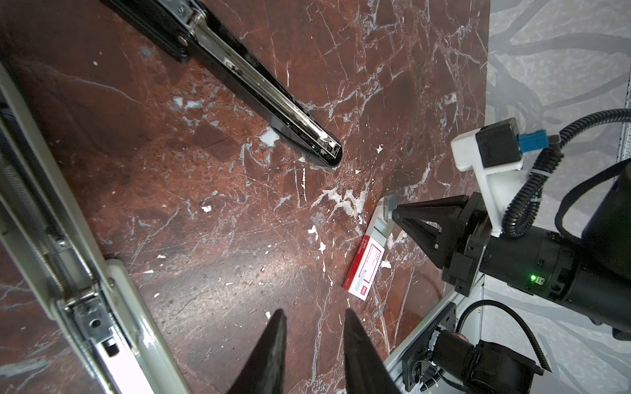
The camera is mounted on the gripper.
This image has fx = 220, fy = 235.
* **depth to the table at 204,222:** 171 millimetres
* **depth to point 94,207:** 133 millimetres
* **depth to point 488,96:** 549 millimetres
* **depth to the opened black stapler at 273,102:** 169 millimetres
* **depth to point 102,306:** 119 millimetres
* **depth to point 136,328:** 141 millimetres
